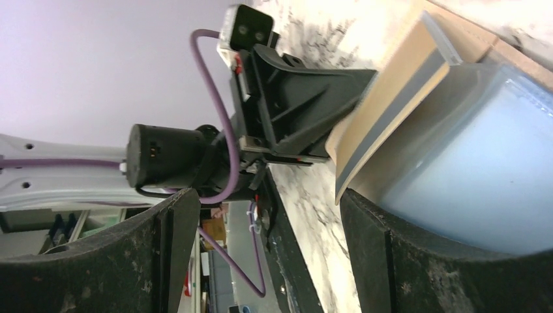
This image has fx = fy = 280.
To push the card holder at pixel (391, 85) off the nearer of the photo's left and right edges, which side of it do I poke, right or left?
Left.
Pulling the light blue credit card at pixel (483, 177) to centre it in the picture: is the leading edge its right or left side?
Left.
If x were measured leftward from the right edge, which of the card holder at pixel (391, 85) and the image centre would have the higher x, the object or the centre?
The centre.
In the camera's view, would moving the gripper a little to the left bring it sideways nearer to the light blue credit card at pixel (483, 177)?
No.
